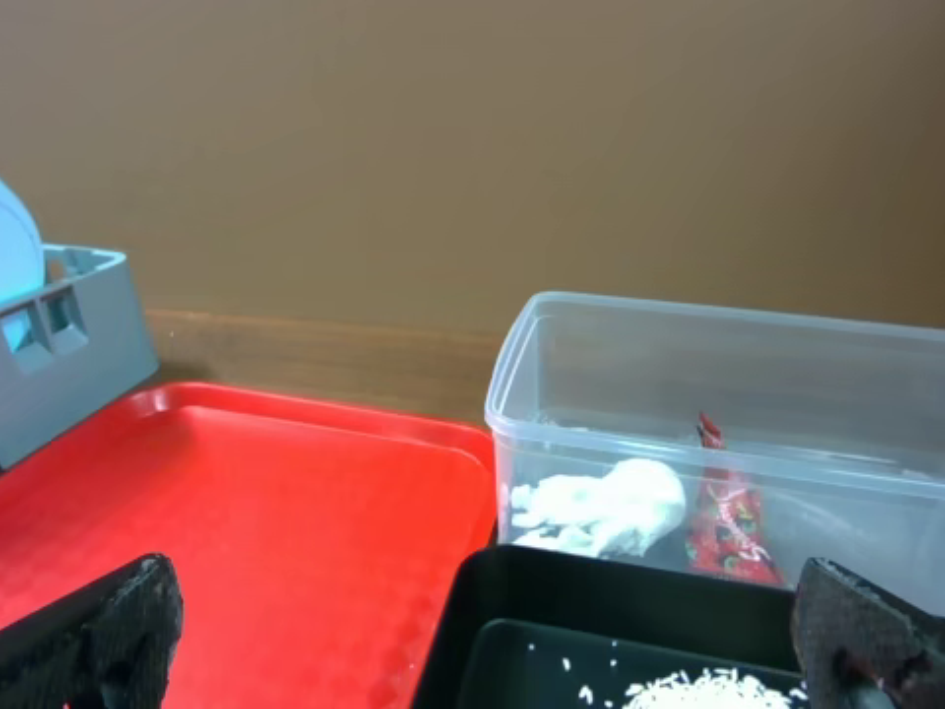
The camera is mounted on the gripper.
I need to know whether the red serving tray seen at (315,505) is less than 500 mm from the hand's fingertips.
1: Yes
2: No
1: Yes
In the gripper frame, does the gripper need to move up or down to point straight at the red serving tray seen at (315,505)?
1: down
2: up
1: down
